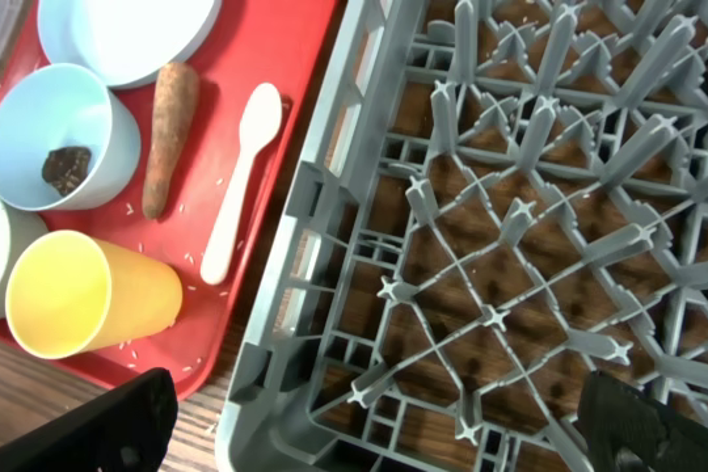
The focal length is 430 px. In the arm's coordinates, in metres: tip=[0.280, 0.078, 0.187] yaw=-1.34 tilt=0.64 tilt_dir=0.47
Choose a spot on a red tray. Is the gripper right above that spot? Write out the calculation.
Red tray: pixel (245, 79)
Spot straight below the gripper: (427, 344)
Error right in the picture: about -0.147 m
Error up in the picture: about 0.207 m
Picture right, in the arm's axes = (cos(yaw), sin(yaw)) = (cos(-1.34), sin(-1.34)) = (0.229, -0.973)
Picture up, in the arm's axes = (-sin(yaw), cos(yaw)) = (0.973, 0.229)
Move = error right * picture right + error up * picture up = -0.147 * (0.229, -0.973) + 0.207 * (0.973, 0.229) = (0.168, 0.190) m
New position = tip + move = (0.280, 0.078) + (0.168, 0.190) = (0.448, 0.268) m
Distance to move = sqrt(0.168^2 + 0.190^2) = 0.254 m
Lined up (within 0.02 m)? 0.254 >= 0.02, so no
